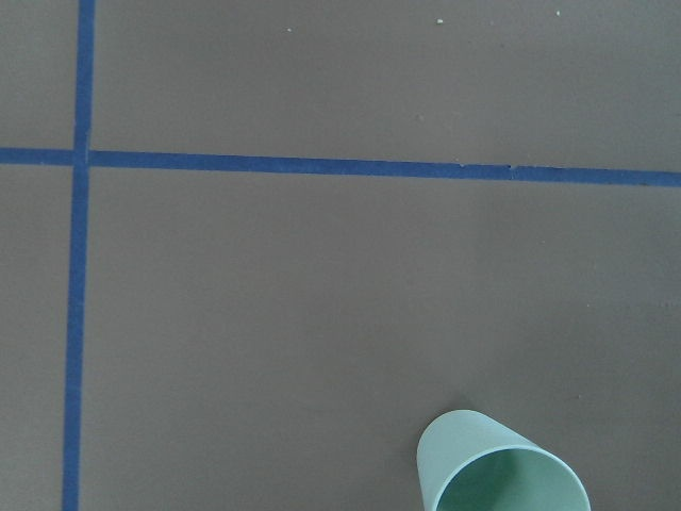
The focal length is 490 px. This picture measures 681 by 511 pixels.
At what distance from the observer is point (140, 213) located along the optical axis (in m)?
0.304

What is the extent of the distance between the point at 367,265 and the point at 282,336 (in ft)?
0.229

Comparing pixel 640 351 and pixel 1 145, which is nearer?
pixel 1 145

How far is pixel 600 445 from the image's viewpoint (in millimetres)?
320

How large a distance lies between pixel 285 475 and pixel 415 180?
7.99 inches

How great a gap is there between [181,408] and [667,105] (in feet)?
1.201

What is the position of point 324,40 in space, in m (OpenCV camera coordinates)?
(-0.010, -0.135, 0.307)

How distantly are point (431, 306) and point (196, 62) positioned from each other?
0.210 metres

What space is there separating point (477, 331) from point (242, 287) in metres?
0.151

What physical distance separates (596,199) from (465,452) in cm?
18.4

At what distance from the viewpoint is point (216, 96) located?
0.999 feet

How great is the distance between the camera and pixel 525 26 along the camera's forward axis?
31.3 cm

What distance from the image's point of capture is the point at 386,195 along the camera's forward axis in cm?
31.1

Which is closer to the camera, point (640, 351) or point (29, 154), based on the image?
point (29, 154)

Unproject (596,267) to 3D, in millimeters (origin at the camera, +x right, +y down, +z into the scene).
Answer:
(165, 7, 318)

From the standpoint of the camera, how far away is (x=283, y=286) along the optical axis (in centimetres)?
30.9

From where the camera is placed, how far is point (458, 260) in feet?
1.029

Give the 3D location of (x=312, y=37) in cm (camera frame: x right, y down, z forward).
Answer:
(-1.8, -13.7, 30.7)

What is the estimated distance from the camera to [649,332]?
32.1 cm

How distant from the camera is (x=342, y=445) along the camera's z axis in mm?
312
